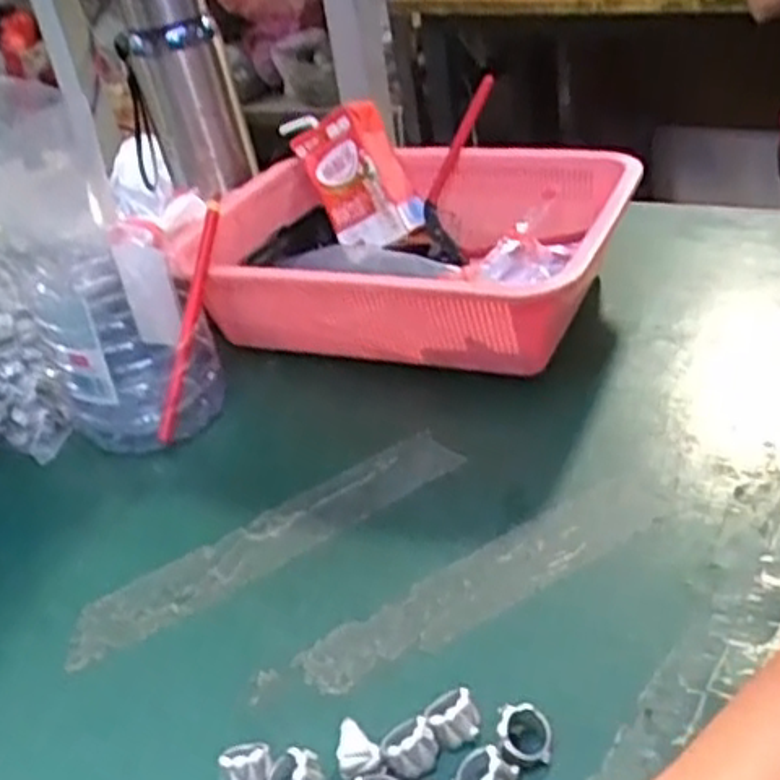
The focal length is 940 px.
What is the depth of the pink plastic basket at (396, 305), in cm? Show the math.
Edges: (221, 222), (601, 263)
Physical size ≈ 27.8 cm
Size in the image = √((601 - 221)² + (263 - 222)²) = 382 px
Distance = focal length × physical size / size in the image = 940 × 27.8 / 382 = 68.4 cm
